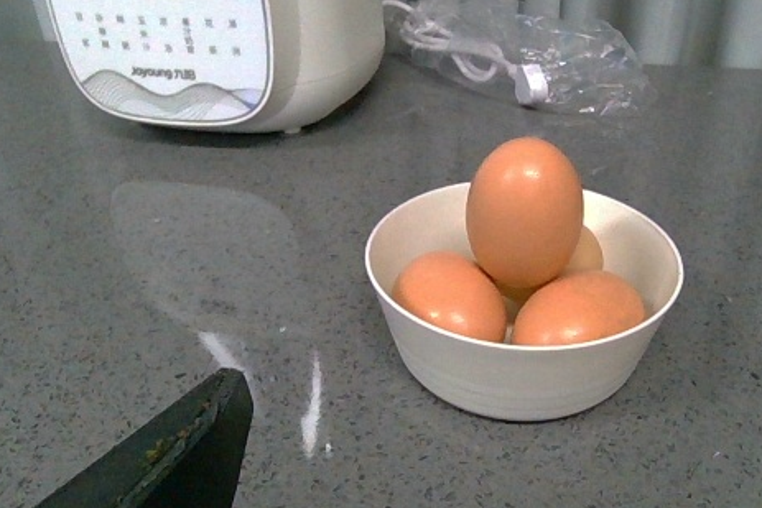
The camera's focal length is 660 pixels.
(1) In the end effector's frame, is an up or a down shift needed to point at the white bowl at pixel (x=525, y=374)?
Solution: Move the gripper down.
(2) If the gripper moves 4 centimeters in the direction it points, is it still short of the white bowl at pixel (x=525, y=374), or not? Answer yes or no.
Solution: yes
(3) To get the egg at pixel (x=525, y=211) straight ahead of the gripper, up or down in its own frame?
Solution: Go down.
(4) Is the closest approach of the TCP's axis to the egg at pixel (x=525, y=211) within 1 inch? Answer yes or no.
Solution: no
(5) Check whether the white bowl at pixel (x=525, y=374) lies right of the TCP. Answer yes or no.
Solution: yes
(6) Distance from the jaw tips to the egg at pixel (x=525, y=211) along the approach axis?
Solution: Roughly 12.8 centimeters ahead of the tips.
